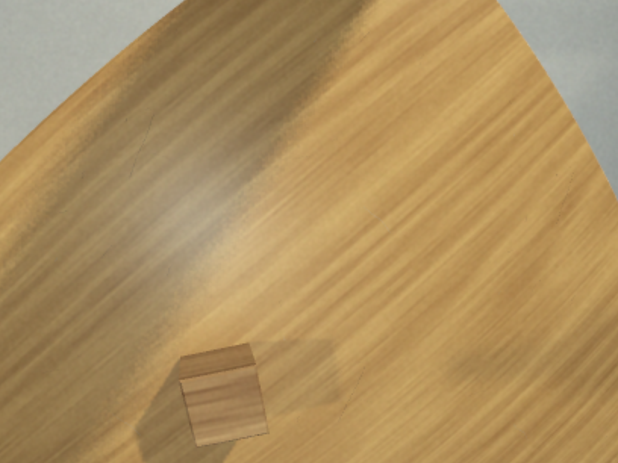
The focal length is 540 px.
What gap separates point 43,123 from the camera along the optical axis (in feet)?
0.732

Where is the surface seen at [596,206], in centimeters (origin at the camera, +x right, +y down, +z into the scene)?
(17.0, -1.7, 28.8)

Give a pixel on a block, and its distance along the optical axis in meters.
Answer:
(223, 395), 0.219 meters

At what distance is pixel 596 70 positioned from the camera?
1031 mm

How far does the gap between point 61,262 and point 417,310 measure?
17.6 centimetres

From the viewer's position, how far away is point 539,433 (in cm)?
29.7

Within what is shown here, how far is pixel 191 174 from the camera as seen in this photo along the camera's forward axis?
240 millimetres

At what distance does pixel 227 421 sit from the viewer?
0.220 m

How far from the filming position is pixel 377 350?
267 mm

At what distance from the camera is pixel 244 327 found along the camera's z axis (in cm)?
25.2

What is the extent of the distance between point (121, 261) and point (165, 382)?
6.3 centimetres

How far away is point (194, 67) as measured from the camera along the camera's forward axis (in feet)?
0.772

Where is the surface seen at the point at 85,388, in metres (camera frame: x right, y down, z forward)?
(-0.108, 0.077, 0.239)
